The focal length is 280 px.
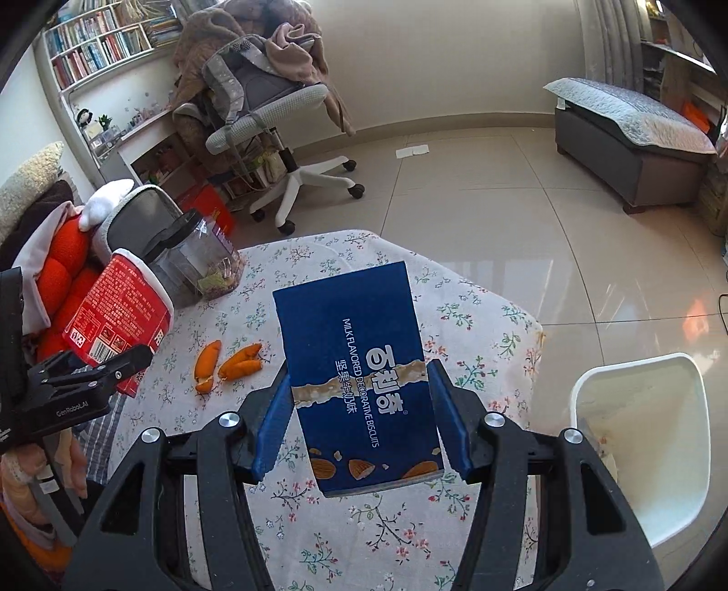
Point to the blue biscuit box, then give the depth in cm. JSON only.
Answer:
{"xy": [359, 377], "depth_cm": 10.1}

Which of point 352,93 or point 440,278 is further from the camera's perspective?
point 352,93

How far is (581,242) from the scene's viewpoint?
2.027 feet

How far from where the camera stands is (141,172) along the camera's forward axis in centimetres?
96.1

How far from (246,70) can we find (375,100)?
0.857 meters

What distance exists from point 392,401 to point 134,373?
17.7 centimetres

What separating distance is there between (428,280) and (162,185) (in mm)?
1419

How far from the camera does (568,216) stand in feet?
2.271

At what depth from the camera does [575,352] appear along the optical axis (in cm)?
45.9

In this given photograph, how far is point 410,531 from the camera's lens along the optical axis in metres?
0.176

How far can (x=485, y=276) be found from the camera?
66.3 centimetres

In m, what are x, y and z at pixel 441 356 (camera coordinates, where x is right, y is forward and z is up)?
(0.080, 0.282, -0.062)

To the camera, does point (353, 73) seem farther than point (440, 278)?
Yes

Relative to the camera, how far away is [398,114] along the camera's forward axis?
55.00 inches

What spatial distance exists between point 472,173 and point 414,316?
1.094 meters

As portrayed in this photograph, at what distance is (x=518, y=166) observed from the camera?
93.7 centimetres

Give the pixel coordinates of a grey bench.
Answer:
(637, 132)

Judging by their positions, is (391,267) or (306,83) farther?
(306,83)

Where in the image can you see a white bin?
(642, 446)

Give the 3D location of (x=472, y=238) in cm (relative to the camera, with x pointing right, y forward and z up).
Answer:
(31.4, 75.9, 16.9)
